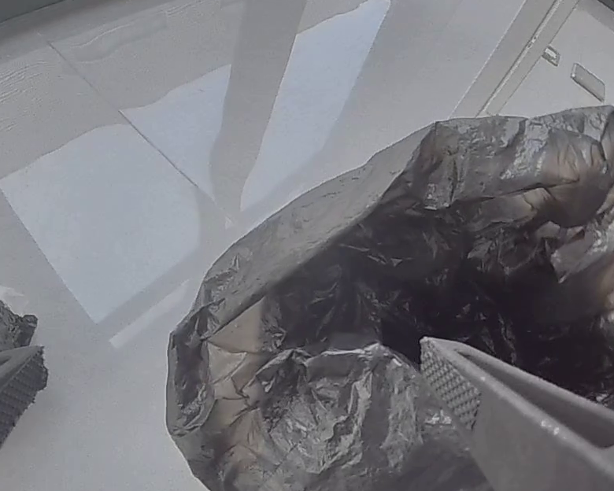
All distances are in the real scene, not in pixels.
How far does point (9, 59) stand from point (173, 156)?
316 millimetres

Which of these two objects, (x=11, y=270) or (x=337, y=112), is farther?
(x=337, y=112)

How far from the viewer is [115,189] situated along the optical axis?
0.419 metres

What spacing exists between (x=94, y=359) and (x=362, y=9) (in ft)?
2.747

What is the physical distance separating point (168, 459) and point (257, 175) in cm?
32.4

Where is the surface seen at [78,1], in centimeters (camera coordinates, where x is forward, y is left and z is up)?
(55.8, 39.7, 42.3)

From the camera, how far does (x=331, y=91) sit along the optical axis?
62.0 cm

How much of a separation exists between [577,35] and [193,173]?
4.898 feet

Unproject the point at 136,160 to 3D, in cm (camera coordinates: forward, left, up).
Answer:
(44.6, 20.0, 9.7)

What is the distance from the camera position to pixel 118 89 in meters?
0.490

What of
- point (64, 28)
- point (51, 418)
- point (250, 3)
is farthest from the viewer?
point (250, 3)

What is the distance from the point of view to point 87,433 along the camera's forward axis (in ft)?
0.996

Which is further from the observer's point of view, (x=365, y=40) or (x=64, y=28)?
(x=365, y=40)

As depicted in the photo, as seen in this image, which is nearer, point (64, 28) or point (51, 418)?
point (51, 418)

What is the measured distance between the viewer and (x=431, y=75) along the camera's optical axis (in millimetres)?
743

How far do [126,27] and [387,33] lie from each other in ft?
1.731

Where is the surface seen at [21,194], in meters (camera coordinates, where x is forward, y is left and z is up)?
(0.374, 0.308, 0.044)

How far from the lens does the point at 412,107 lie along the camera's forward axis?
0.666 m

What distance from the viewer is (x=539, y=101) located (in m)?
0.841

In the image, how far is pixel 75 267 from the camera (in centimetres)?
36.3

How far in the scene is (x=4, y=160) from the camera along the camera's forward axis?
1.252ft

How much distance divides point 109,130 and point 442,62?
0.668m

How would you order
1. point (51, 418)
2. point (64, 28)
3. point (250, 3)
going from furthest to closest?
point (250, 3), point (64, 28), point (51, 418)
